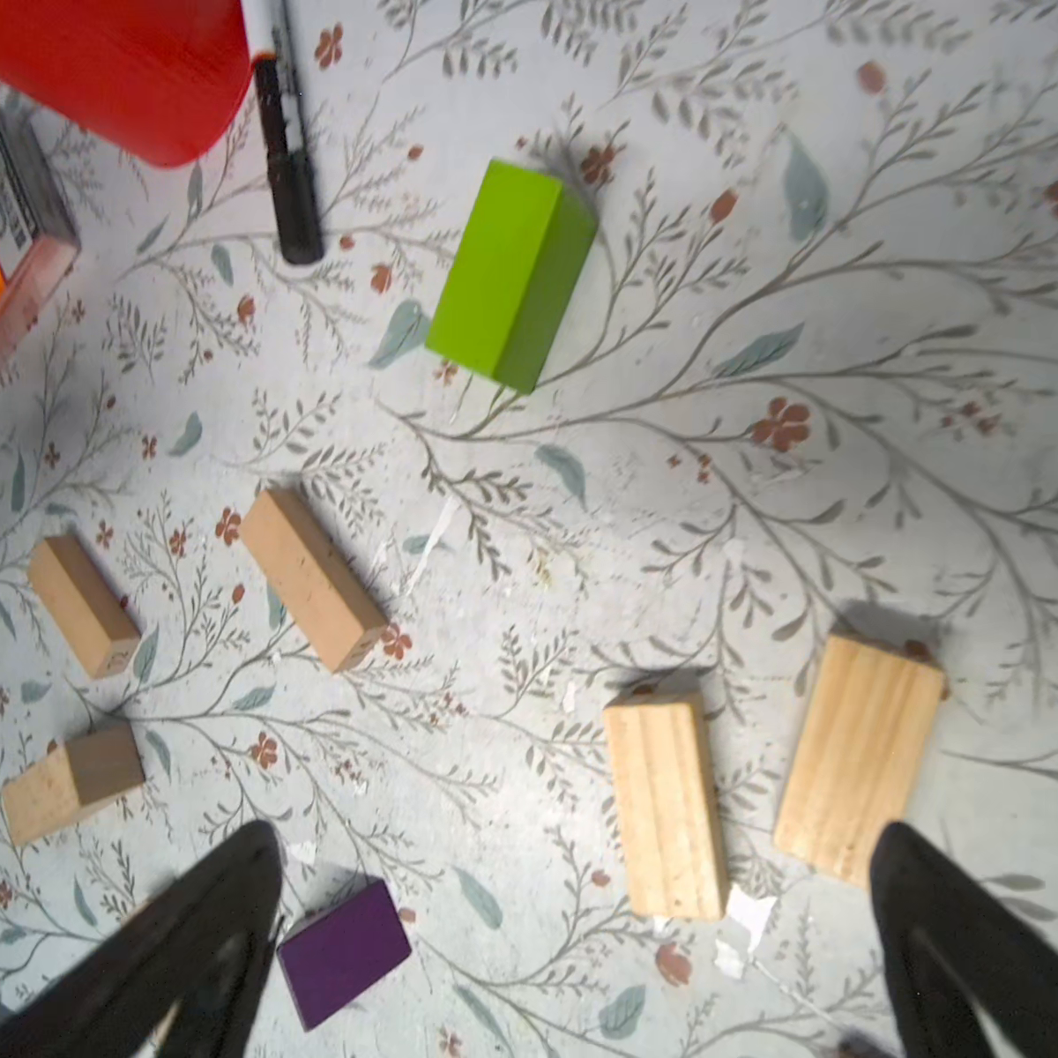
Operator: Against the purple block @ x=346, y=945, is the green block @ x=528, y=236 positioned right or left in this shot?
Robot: right
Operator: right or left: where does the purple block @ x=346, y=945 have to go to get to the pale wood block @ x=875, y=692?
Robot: right
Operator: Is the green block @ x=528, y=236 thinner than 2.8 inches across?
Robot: yes
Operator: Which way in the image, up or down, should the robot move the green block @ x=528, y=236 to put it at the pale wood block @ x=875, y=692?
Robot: down
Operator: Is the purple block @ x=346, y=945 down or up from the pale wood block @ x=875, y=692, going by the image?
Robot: down
